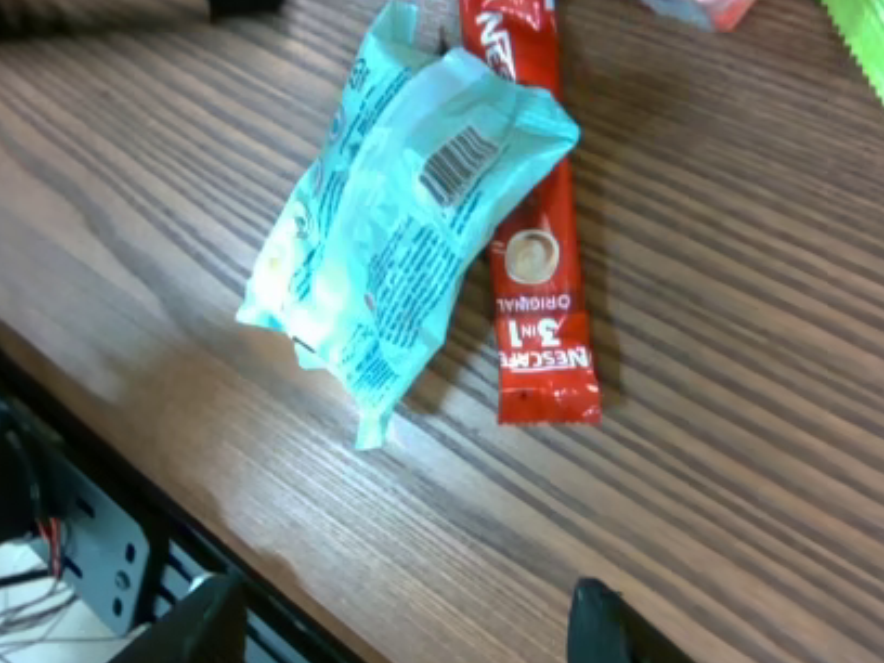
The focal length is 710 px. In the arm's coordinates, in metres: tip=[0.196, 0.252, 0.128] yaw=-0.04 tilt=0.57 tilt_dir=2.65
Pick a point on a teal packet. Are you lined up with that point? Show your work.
Teal packet: pixel (451, 137)
Spot straight below the gripper: (637, 390)
Error right in the image ≈ -0.046 m
Error up in the image ≈ 0.072 m
Image right, in the arm's axes = (cos(yaw), sin(yaw)) = (cos(-0.04), sin(-0.04)) = (0.999, -0.040)
Image up, in the arm's axes = (-sin(yaw), cos(yaw)) = (0.040, 0.999)
Move = error right × image right + error up × image up = -0.046 × (0.999, -0.040) + 0.072 × (0.040, 0.999) = (-0.043, 0.074) m
Goal = tip + move = (0.196, 0.252) + (-0.043, 0.074) = (0.153, 0.326) m
Distance to move = √((-0.043)² + 0.074²) = 0.086 m
Lined up (within 0.02 m)? 0.086 ≥ 0.02, so no
